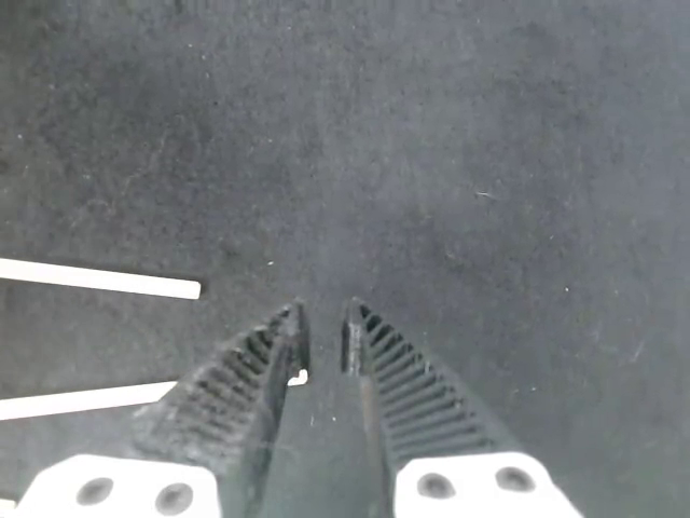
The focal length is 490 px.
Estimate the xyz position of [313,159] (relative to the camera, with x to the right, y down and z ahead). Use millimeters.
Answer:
(-10, -34, 182)

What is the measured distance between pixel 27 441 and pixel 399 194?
0.154 m

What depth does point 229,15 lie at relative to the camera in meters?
0.177

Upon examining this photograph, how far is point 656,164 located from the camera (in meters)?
0.203

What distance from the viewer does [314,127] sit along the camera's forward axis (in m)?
0.182

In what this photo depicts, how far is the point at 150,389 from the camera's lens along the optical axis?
0.171 metres

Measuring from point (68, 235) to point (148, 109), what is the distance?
0.052 metres

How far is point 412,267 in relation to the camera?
185 millimetres

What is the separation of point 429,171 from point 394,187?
1.5 cm

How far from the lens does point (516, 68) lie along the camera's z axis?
0.634 ft

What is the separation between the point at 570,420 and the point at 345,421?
0.091 m

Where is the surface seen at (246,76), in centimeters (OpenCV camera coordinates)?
(-3.4, -6.4, 17.9)

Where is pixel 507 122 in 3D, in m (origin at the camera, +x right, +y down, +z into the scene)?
(0.066, -0.050, 0.192)

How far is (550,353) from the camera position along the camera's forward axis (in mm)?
194

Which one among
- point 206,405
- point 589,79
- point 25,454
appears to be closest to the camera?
point 206,405

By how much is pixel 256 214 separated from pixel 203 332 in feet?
0.152

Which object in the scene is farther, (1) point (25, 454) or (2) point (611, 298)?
(2) point (611, 298)

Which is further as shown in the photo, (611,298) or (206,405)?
(611,298)

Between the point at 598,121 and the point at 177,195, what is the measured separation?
0.168 meters

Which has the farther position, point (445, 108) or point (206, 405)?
point (445, 108)

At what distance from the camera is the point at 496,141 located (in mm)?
191

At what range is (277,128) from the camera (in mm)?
180

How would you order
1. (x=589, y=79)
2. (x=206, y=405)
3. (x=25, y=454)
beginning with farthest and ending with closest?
1. (x=589, y=79)
2. (x=25, y=454)
3. (x=206, y=405)
